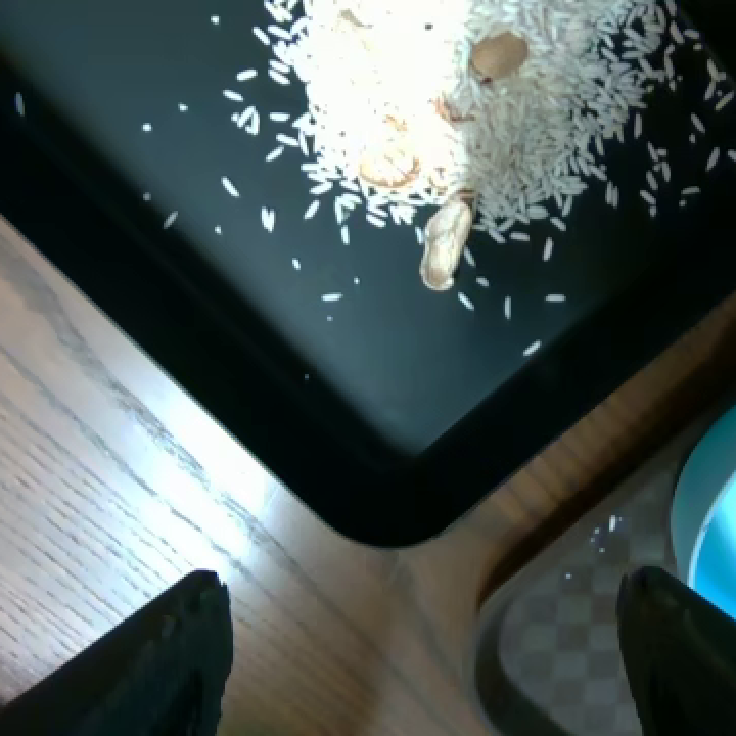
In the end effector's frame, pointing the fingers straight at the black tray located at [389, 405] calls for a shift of 1.0 centimetres left and 3.8 centimetres down.
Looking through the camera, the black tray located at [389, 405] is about 22.5 centimetres away.
